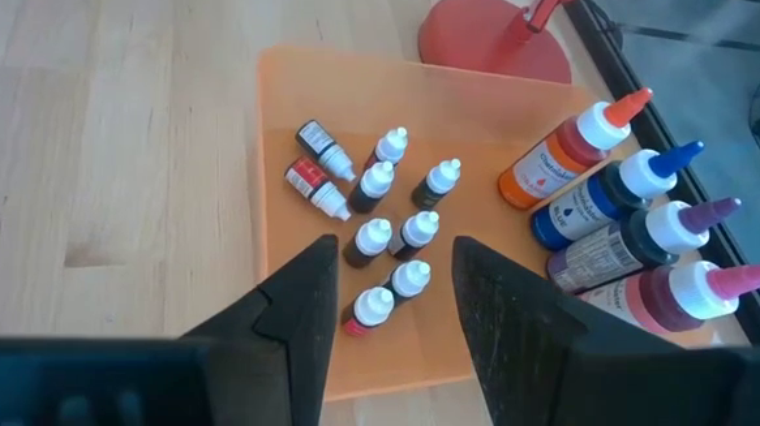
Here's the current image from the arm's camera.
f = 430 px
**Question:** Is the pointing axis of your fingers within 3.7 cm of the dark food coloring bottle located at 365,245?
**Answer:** no

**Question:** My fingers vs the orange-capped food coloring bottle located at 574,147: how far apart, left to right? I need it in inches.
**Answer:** That's 5.2 in right.

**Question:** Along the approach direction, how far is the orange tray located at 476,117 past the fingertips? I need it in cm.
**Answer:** Still 22.8 cm.

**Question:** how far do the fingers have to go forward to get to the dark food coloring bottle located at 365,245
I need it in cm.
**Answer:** Looks like 11.6 cm.

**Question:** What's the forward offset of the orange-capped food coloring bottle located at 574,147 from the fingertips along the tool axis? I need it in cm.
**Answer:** That'd be 17.7 cm.

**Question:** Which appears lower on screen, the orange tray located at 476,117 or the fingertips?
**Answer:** The fingertips are lower in the frame.

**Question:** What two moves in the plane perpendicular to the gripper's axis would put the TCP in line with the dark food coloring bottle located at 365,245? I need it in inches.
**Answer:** Shift 0.2 in left and 2.2 in down.

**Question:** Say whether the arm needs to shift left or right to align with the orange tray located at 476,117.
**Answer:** My answer: right.

